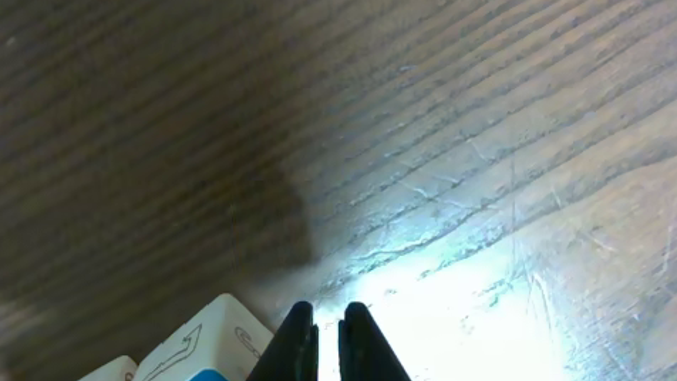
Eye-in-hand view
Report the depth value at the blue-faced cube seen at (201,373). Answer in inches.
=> 3.5 inches
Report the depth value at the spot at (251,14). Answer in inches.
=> 3.9 inches
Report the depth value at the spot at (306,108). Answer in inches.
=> 4.1 inches
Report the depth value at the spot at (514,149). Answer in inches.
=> 4.5 inches
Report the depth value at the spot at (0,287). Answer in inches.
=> 4.1 inches
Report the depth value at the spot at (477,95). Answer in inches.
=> 4.3 inches
